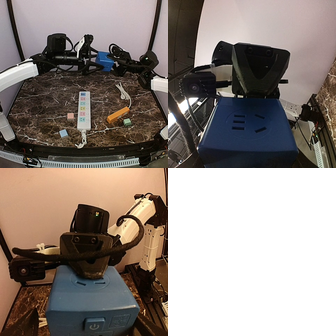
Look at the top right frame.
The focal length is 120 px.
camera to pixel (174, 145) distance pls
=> 128.0 in
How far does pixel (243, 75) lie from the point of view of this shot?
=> 3.8 in
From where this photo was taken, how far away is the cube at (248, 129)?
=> 2.9 in
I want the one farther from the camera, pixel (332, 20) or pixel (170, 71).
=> Pixel (170, 71)
